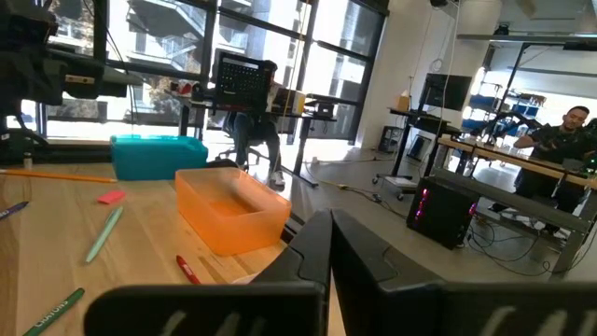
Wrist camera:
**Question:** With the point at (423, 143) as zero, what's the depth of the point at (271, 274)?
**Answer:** about -5.43 m

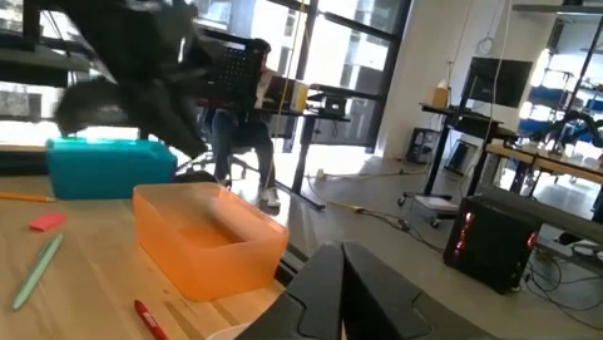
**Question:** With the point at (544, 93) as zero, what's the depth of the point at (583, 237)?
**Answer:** about -2.36 m

